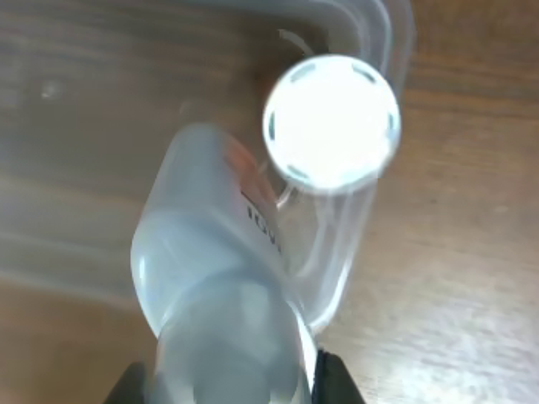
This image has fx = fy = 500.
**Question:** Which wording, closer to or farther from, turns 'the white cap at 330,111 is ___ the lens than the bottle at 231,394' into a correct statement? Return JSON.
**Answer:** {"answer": "farther from"}

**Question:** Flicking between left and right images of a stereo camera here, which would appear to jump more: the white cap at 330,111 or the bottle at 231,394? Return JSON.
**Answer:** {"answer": "the bottle"}

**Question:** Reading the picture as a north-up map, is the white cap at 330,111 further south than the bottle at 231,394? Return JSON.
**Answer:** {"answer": "no"}

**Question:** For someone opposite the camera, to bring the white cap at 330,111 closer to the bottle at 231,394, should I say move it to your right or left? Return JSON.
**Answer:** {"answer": "right"}

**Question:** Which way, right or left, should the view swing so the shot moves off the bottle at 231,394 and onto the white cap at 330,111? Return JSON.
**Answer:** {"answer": "right"}

